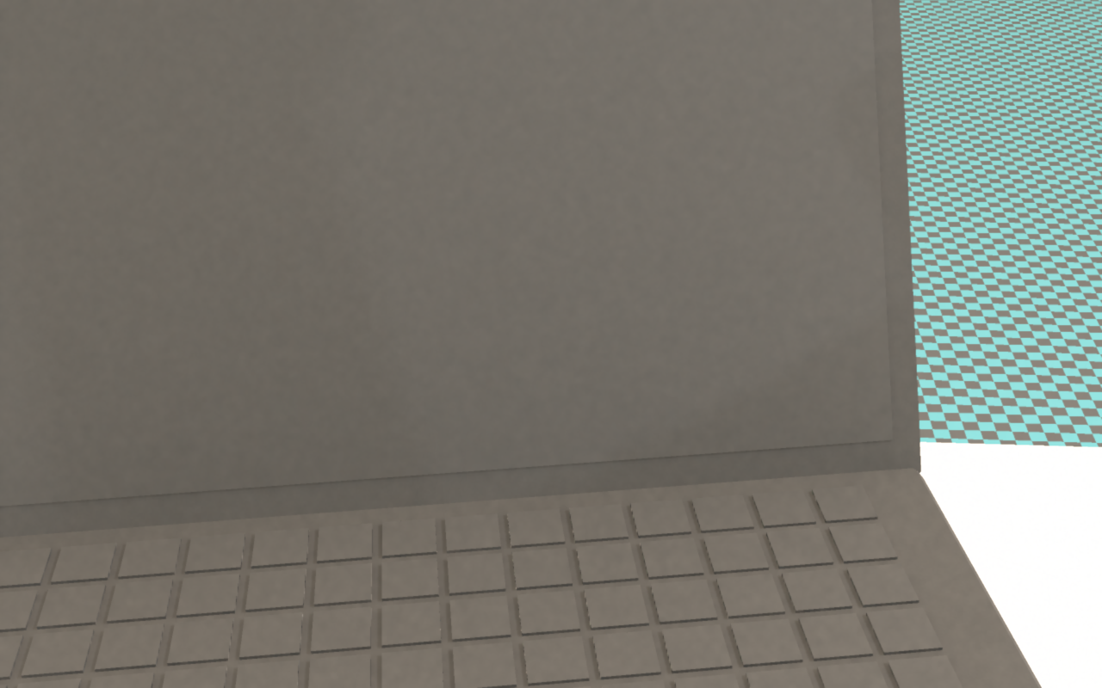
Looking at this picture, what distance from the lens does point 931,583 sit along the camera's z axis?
395 mm

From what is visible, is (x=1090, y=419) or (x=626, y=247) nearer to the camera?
(x=626, y=247)

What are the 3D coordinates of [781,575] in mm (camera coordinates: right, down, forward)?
(66, 67, 399)

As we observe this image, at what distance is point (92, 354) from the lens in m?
0.419

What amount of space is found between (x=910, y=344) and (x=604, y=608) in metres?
0.134

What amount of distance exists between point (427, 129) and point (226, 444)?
114 mm

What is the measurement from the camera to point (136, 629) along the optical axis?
0.383 metres

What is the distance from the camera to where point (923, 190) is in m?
2.552

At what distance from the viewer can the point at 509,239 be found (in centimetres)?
42.8

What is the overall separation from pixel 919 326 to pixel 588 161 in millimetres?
1784

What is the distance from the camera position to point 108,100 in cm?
41.5

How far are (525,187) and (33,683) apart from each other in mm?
198

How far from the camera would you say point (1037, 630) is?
0.395 meters

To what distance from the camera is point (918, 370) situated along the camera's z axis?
2017 millimetres

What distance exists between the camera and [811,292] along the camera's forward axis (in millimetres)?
436

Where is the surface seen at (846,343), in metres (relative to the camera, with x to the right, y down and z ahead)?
(0.093, 0.000, 0.438)

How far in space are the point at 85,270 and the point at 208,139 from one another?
0.054 metres

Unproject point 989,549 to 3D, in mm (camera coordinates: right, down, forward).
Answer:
(134, 63, 426)

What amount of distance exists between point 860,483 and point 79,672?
0.774ft

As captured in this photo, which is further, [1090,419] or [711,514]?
[1090,419]
